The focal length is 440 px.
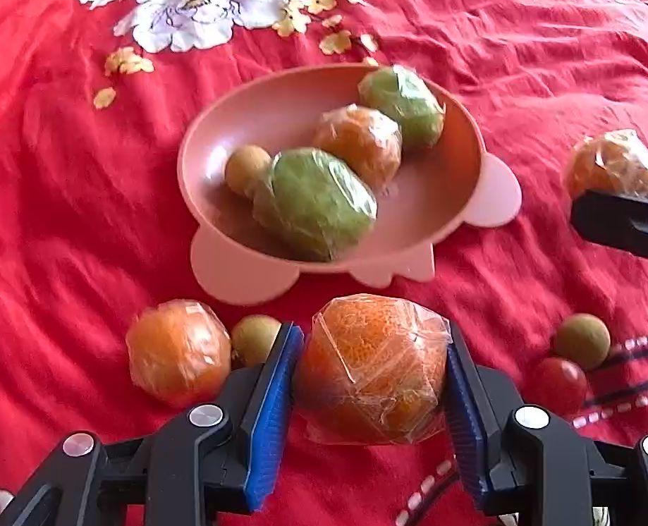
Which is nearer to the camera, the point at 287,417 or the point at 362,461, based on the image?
the point at 287,417

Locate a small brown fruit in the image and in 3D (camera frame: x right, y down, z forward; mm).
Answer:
[580, 340], at (112, 36, 166)

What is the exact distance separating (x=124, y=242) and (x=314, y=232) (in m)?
0.094

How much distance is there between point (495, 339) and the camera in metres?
0.178

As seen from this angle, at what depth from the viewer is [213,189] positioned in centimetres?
20.8

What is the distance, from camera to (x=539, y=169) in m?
0.212

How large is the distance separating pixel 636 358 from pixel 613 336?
18mm

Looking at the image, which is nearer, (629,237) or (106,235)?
(629,237)

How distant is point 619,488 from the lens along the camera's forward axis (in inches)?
2.40

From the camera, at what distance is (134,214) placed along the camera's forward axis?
19.9 cm

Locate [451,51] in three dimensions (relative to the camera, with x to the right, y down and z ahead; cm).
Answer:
(8.8, -14.8, 27.0)

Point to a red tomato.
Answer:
(559, 384)

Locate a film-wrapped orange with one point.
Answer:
(372, 370)

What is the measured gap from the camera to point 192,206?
0.615 ft

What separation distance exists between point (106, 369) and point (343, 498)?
108mm

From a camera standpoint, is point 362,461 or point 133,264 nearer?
point 362,461

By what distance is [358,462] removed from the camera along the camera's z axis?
15.4cm

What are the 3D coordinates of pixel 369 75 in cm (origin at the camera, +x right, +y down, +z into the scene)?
(2.4, -10.3, 22.2)

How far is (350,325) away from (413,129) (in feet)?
0.481

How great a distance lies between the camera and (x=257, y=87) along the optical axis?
232 mm

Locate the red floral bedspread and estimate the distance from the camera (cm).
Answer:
[543,14], 31.1 cm
